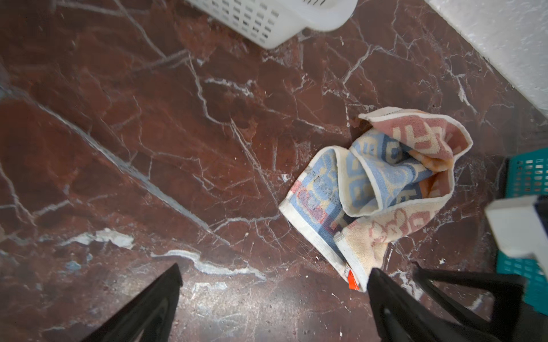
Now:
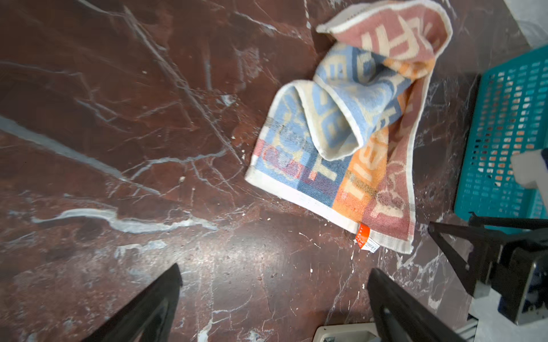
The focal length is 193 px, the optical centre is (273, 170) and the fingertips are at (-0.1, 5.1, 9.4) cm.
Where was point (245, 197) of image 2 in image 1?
[289, 254]
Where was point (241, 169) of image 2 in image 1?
[289, 231]
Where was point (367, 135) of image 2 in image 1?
[387, 202]
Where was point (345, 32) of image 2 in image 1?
[380, 122]
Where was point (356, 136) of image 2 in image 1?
[377, 200]
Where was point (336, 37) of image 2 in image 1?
[373, 124]
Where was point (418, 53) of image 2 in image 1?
[439, 152]
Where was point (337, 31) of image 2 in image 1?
[374, 120]
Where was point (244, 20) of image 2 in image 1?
[303, 124]
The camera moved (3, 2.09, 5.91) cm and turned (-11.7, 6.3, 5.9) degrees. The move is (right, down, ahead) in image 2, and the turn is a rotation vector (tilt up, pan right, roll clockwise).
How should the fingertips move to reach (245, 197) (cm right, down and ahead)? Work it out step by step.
In image 1: (289, 254)
Lens distortion: small
Corrected for the turn = (289, 254) rotated by (11.7, -6.3, -5.9) degrees = (273, 209)
Shift in x = 273 - 245 = 28 px
Pixels from centre = 273 - 273 = 0 px
Depth = (focal length × move right - pixels from centre × move ahead) / shift = (193 × 3 - 0 × 5.91) / 28 = (579 - 0) / 28 = 579 / 28 = 20.7 cm
Right of the camera ≈ -3.0 cm
Down from the camera ≈ 2.7 cm
Offset = (right, down, depth) - fingertips = (-3.0, 2.7, 20.7) - (-0.1, 5.1, 9.4) = (-2.9, -2.4, 11.3) cm
Would the fingertips close on that exact spot? no
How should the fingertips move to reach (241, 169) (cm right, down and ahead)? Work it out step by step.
In image 1: (289, 231)
Lens distortion: small
Corrected for the turn = (289, 231) rotated by (11.7, -6.3, -5.9) degrees = (271, 189)
Shift in x = 271 - 241 = 30 px
Pixels from centre = 271 - 273 = -2 px
Depth = (focal length × move right - pixels from centre × move ahead) / shift = (193 × 3 - (-2) × 5.91) / 30 = (579 - (-11.82)) / 30 = 590.82 / 30 = 19.7 cm
Right of the camera = (x - centre x) × depth / focal length = (241 - 273) × 19.7 / 193 = -3.3 cm
Down from the camera = (y - centre y) × depth / focal length = (169 - 170) × 19.7 / 193 = -0.1 cm
Offset = (right, down, depth) - fingertips = (-3.3, -0.1, 19.7) - (-0.1, 5.1, 9.4) = (-3.2, -5.2, 10.3) cm
Would the fingertips close on that exact spot? no
